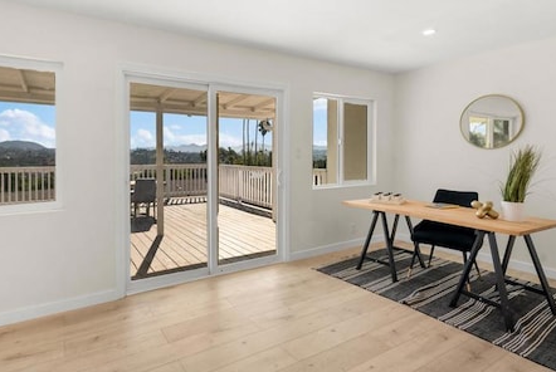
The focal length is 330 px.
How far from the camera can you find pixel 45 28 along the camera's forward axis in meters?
2.27

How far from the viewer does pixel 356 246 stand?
4632 mm

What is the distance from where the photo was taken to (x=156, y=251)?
10.5 ft

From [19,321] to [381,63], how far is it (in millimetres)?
4595

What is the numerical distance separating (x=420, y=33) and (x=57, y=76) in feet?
10.8

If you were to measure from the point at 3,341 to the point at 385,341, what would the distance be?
102 inches

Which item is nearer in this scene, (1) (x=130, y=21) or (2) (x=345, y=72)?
(1) (x=130, y=21)

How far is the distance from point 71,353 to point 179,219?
146cm

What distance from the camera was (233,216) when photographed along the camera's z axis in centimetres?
393

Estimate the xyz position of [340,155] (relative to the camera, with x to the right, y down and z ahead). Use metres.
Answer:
(0.82, -0.44, 4.62)

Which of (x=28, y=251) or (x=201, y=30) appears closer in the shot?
(x=28, y=251)

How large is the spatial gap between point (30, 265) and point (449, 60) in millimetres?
4943

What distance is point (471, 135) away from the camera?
4.22 m

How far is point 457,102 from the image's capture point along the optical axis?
428cm

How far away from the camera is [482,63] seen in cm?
401

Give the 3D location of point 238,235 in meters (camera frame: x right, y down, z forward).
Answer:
(-0.53, 0.61, 4.21)

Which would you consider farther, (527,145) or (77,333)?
(527,145)

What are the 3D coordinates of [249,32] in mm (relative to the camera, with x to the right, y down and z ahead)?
(-278, -1458, 2972)

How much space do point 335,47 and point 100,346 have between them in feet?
11.3

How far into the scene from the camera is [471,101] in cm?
416

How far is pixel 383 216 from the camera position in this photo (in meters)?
3.67

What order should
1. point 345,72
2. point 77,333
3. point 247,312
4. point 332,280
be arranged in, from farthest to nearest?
point 345,72 > point 332,280 > point 247,312 > point 77,333

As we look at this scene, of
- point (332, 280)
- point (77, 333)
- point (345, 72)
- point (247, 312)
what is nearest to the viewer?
point (77, 333)
